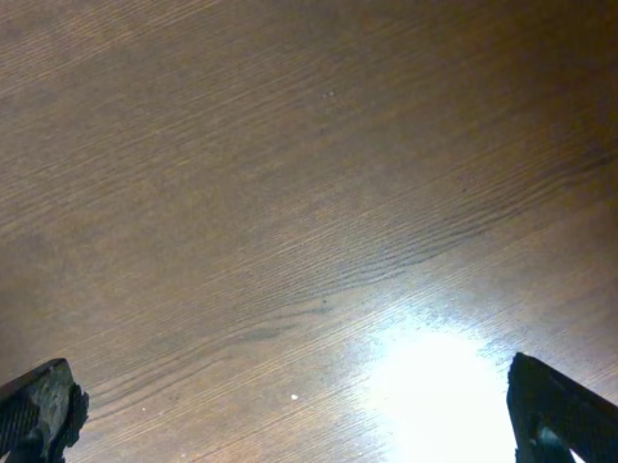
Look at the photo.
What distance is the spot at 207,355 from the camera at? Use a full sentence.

The distance from the camera to the spot at 207,355 comes out to 359 millimetres.

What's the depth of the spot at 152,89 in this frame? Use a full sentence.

Along the camera's viewing axis, the spot at 152,89 is 332 millimetres out.

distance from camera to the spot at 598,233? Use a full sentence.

The spot at 598,233 has a depth from the camera of 425 millimetres.

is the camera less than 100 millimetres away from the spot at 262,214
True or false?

False

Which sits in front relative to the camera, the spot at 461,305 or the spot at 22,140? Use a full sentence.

Between the spot at 461,305 and the spot at 22,140, the lens is nearest to the spot at 22,140.

